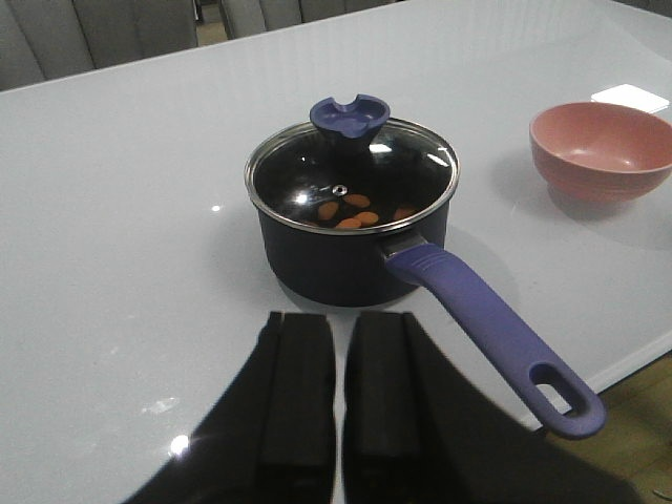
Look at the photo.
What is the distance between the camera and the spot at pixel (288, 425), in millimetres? The spot at pixel (288, 425) has a depth from the camera of 81 mm.
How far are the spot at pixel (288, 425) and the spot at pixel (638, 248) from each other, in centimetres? The Euclidean distance from the spot at pixel (288, 425) to the spot at pixel (638, 248) measures 46.0 cm.
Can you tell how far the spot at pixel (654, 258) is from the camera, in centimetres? The spot at pixel (654, 258) lies at roughly 44.2 cm from the camera.
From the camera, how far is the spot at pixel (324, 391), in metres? Looking through the camera, the spot at pixel (324, 391) is about 0.090 m away.
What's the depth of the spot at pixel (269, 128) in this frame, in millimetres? Along the camera's viewing axis, the spot at pixel (269, 128) is 658 mm out.
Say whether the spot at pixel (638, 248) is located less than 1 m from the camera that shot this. Yes.
